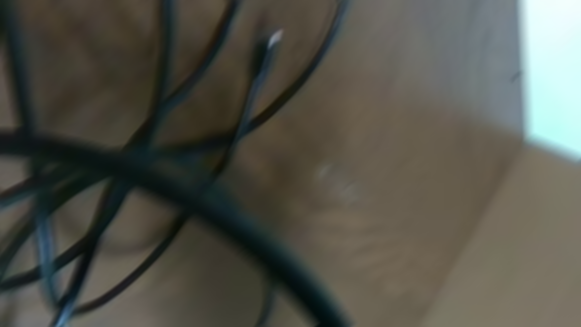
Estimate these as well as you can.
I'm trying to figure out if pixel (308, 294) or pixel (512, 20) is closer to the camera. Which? Pixel (308, 294) is nearer.
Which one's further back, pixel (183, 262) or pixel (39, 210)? Pixel (183, 262) is the farther one.
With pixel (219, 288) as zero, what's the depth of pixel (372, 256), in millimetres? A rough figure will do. 203 mm more distance.
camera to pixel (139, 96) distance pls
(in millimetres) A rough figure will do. 282 mm, roughly.
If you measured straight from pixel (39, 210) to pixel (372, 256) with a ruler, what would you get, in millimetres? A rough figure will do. That's roughly 399 mm.
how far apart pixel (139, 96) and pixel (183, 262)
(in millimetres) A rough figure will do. roughly 117 mm
